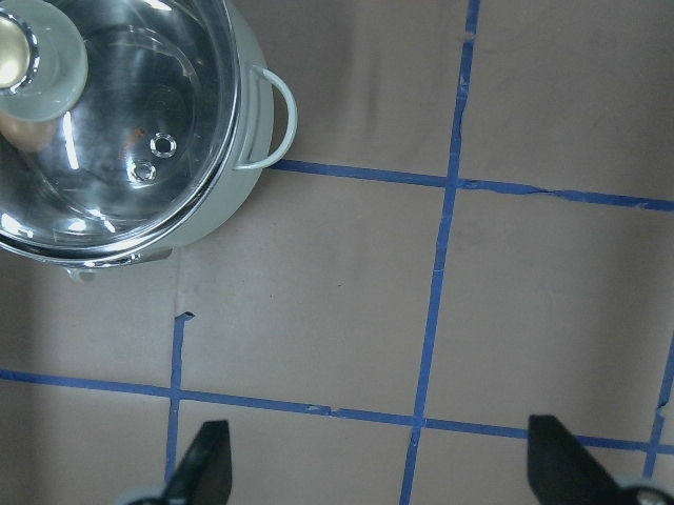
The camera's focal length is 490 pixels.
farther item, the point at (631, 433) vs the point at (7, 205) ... point at (631, 433)
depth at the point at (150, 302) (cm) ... 48.0
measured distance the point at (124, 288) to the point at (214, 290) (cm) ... 8.8
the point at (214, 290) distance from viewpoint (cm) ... 47.7
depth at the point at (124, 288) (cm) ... 47.9
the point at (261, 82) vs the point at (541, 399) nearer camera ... point at (261, 82)
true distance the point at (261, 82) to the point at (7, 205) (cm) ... 21.1
